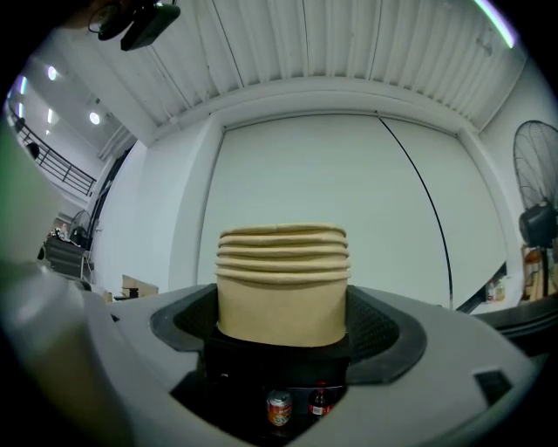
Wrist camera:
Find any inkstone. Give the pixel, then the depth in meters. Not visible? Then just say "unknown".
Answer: unknown
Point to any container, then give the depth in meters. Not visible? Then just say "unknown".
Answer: (282, 279), 0.063 metres
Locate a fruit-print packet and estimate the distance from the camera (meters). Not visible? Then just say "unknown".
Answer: unknown
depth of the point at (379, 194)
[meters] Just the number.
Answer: 0.779
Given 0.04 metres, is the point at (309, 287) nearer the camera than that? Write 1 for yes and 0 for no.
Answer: 0
